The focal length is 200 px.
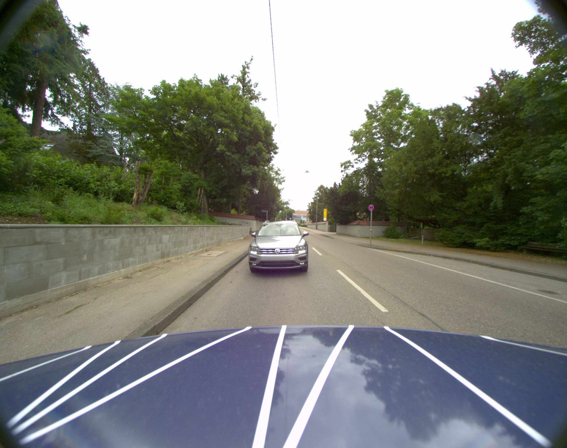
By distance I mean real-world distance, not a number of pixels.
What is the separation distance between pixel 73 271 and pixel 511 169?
15461 millimetres

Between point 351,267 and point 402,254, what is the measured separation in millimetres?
6078

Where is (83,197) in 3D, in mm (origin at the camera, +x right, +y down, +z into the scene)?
(-6988, -983, 6931)

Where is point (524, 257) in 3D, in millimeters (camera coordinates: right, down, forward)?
(12467, 1601, 10355)

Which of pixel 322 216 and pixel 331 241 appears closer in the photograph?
pixel 331 241

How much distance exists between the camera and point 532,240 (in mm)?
10664

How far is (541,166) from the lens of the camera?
28.2 feet

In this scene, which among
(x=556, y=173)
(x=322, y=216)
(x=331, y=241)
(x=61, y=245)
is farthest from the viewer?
(x=322, y=216)

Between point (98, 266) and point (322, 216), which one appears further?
point (322, 216)

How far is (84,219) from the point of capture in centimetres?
552

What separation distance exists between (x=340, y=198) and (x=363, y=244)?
1043 cm

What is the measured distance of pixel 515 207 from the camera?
11.7m

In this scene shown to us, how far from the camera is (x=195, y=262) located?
7.49m

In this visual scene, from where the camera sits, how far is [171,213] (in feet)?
39.3

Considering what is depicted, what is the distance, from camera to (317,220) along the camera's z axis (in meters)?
52.3

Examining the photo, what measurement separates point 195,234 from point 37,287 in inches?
222

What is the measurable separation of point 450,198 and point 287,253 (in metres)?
13.9

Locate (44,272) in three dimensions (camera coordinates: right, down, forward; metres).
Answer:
(-3.90, 0.75, 3.23)

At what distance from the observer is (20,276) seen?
9.62ft

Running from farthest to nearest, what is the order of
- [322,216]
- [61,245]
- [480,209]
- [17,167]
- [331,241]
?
[322,216] → [331,241] → [480,209] → [17,167] → [61,245]

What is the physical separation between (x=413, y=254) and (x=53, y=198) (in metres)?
14.8

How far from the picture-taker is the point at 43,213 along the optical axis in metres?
4.59

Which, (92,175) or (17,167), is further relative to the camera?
(92,175)
